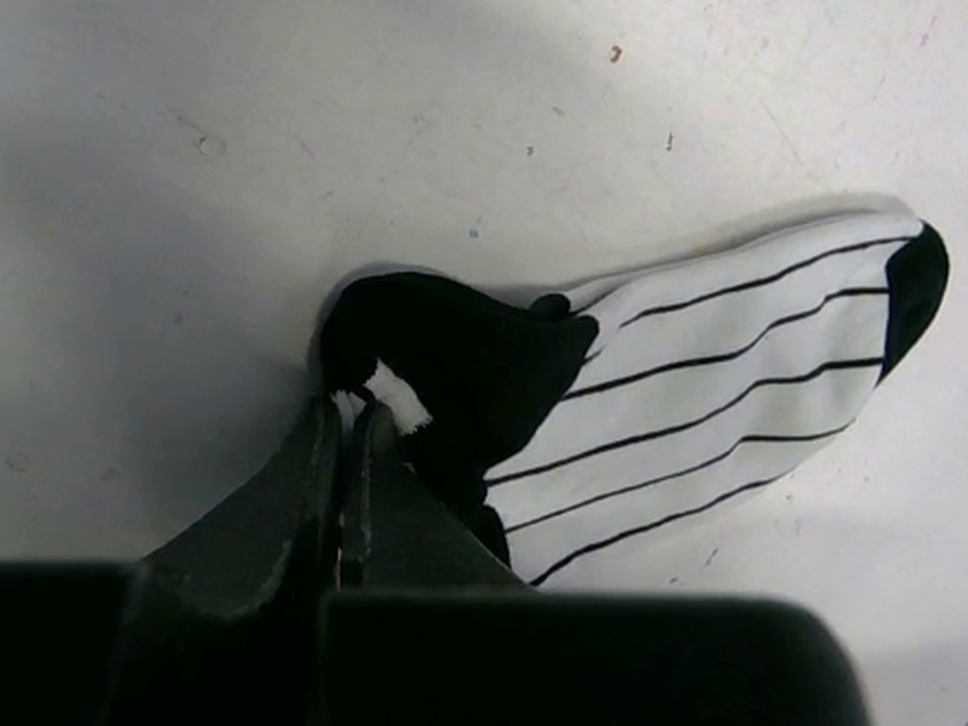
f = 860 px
Is the robot's tool lined up with the sock located at column 646, row 398, allowing 3 cm of error? Yes or no?
no
Quick check: fingertips to the sock located at column 646, row 398, along the approach axis, how far? A rough figure will do.
Looks like 3 cm.
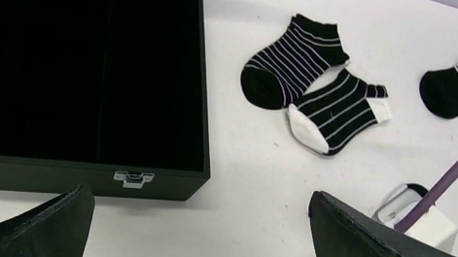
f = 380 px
Quick check: fingertips to the sock located at column 280, row 72, along the approach axis, how far? A rough figure will do.
Looks like 32 cm.
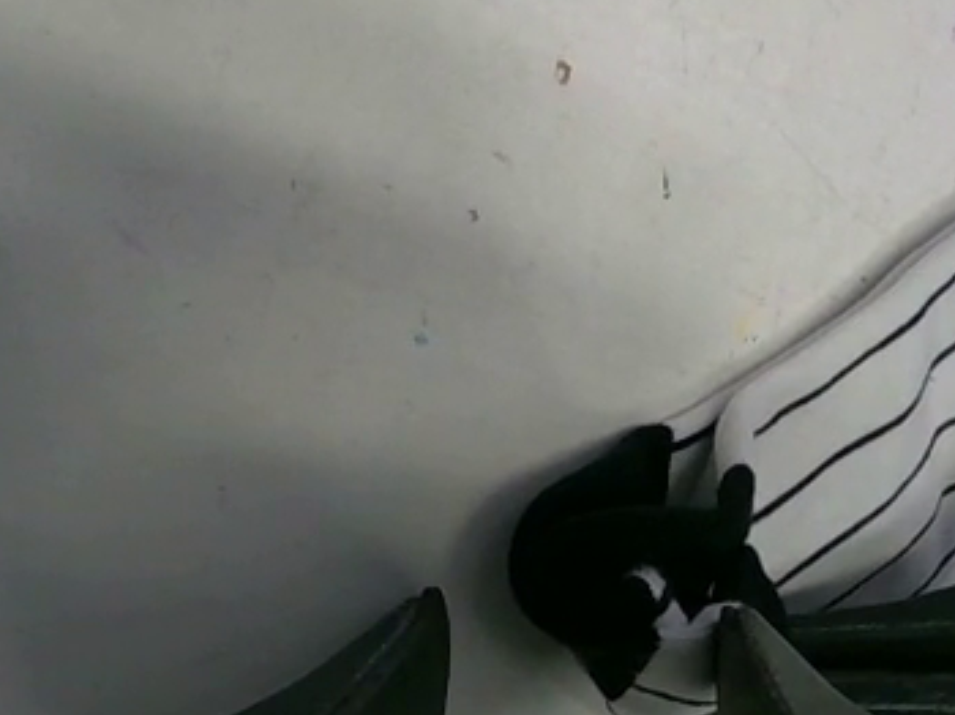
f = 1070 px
Quick check: fingertips to the sock located at column 828, row 484, along the approach axis, how far? A rough figure will do.
Looks like 5 cm.
